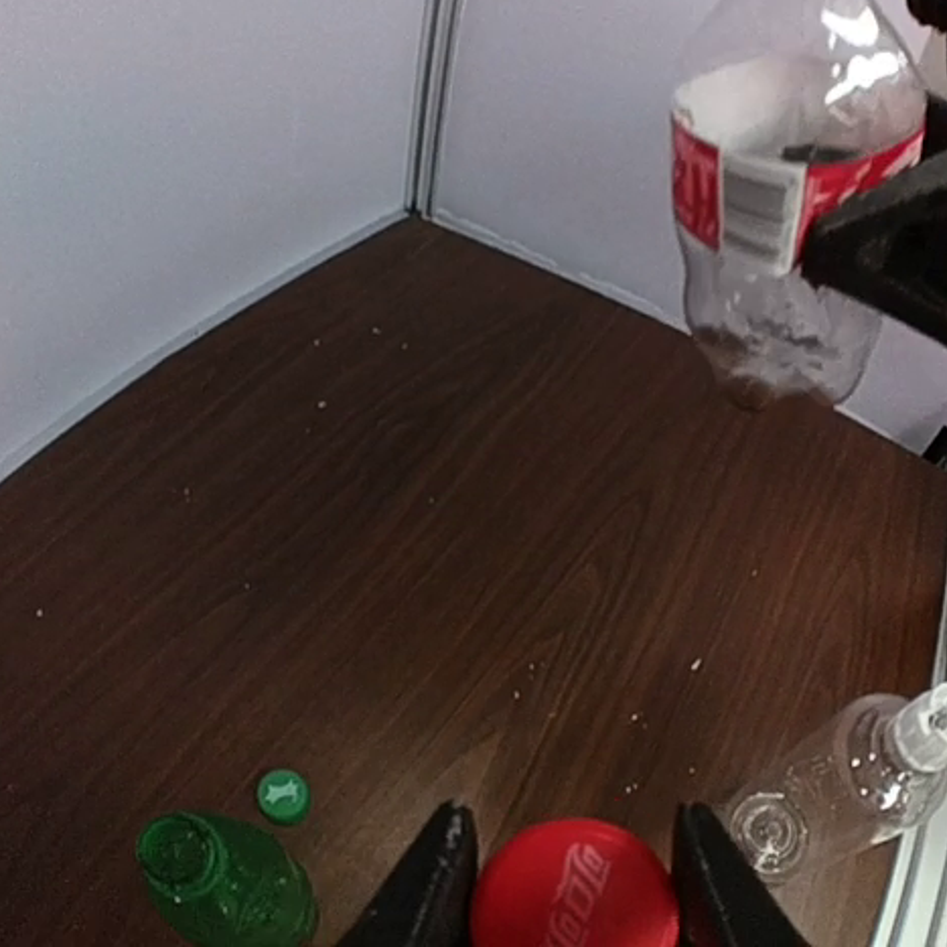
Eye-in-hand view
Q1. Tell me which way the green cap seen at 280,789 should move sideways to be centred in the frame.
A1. Right

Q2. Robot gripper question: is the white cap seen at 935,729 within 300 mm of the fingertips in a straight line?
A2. Yes

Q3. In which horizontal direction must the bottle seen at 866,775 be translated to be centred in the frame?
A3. Left

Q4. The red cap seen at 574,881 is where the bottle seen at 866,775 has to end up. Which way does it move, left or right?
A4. Left

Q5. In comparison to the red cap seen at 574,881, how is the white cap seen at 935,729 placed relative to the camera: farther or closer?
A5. Farther

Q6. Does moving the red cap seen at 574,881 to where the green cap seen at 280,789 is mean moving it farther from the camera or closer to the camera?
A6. Farther

